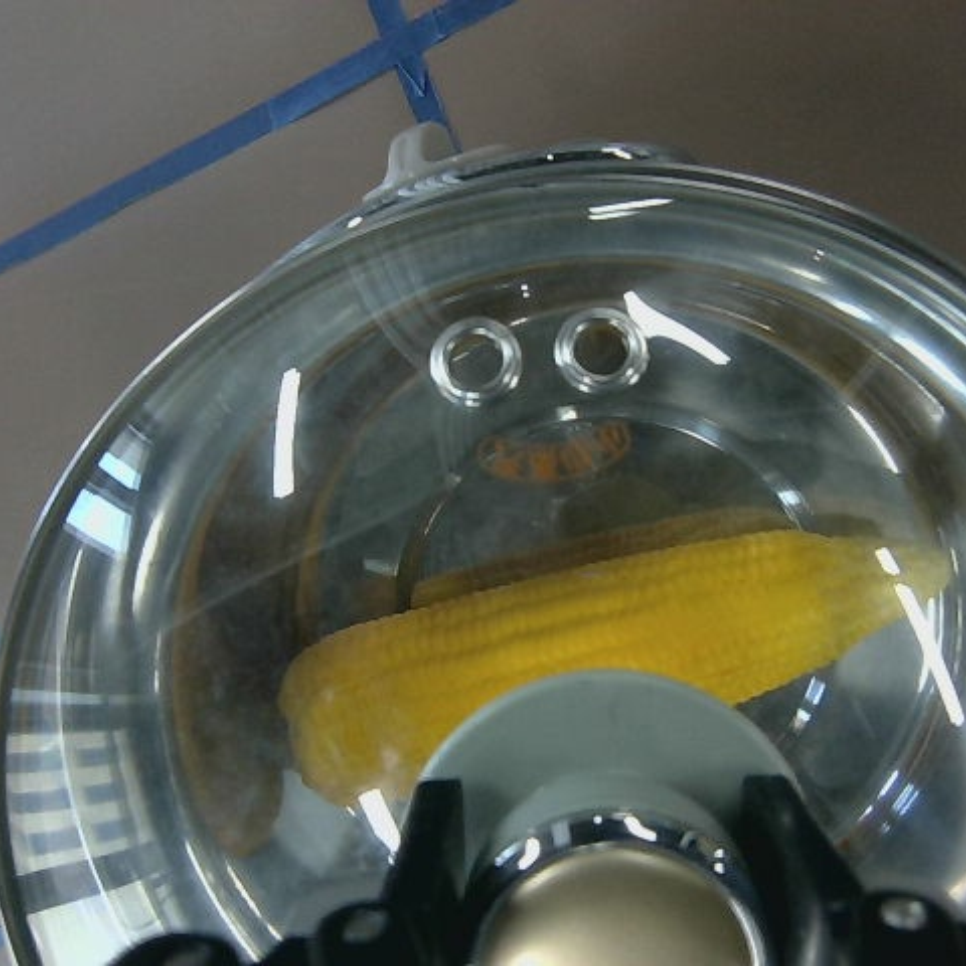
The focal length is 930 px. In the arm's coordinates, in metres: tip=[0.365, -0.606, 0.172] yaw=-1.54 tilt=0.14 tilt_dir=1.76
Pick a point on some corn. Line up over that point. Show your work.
Corn: at (739, 614)
Going straight down, the gripper lands at: (602, 826)
Gap right in the picture ≈ 0.029 m
Gap up in the picture ≈ 0.017 m
Picture right, in the arm's axes = (cos(yaw), sin(yaw)) = (cos(-1.54), sin(-1.54)) = (0.031, -1.000)
Picture up, in the arm's axes = (-sin(yaw), cos(yaw)) = (1.000, 0.031)
Move = gap right · picture right + gap up · picture up = 0.029 · (0.031, -1.000) + 0.017 · (1.000, 0.031) = (0.018, -0.028) m
Goal = tip + move = (0.365, -0.606) + (0.018, -0.028) = (0.383, -0.634) m
Distance to move = √(0.018² + (-0.028)²) = 0.033 m
Lined up already (within 0.02 m)? 0.033 ≥ 0.02, so no
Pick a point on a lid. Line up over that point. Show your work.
Lid: at (820, 492)
Going straight down, the gripper lands at: (602, 826)
Gap right in the picture ≈ 0.049 m
Gap up in the picture ≈ 0.046 m
Picture right, in the arm's axes = (cos(yaw), sin(yaw)) = (cos(-1.54), sin(-1.54)) = (0.031, -1.000)
Picture up, in the arm's axes = (-sin(yaw), cos(yaw)) = (1.000, 0.031)
Move = gap right · picture right + gap up · picture up = 0.049 · (0.031, -1.000) + 0.046 · (1.000, 0.031) = (0.048, -0.048) m
Goal = tip + move = (0.365, -0.606) + (0.048, -0.048) = (0.413, -0.654) m
Distance to move = √(0.048² + (-0.048)²) = 0.068 m
Lined up already (within 0.02 m)? 0.068 ≥ 0.02, so no
